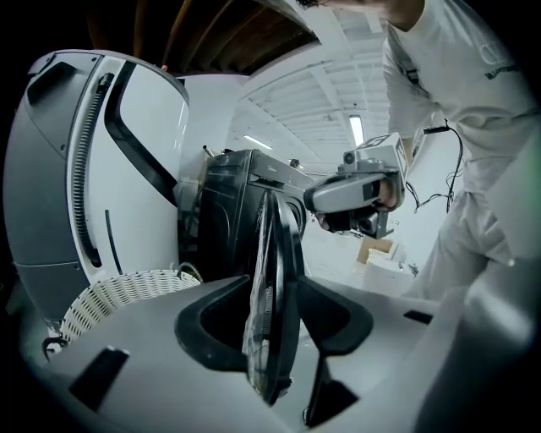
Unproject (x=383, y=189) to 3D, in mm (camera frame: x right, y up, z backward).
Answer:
(154, 35, -143)

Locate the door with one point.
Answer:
(272, 238)

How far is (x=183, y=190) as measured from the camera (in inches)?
43.79

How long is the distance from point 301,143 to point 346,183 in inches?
173.84

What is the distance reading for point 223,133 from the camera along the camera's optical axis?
64.23 inches

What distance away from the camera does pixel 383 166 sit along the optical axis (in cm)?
13.4

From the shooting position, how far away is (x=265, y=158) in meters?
0.483

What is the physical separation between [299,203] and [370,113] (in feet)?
8.399

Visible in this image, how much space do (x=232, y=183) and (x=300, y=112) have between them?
289.8 centimetres

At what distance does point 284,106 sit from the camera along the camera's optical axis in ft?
7.267

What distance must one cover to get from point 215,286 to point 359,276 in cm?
262.8

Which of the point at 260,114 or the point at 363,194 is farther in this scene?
the point at 260,114

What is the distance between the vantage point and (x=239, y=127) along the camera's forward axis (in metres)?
3.373

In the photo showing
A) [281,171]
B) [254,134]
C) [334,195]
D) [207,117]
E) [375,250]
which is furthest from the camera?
[254,134]

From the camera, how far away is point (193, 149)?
1359 mm

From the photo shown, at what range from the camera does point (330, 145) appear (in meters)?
3.423

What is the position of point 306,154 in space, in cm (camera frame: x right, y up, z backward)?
(130.0, 234.0, -453.3)

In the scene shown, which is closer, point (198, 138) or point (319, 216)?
point (319, 216)
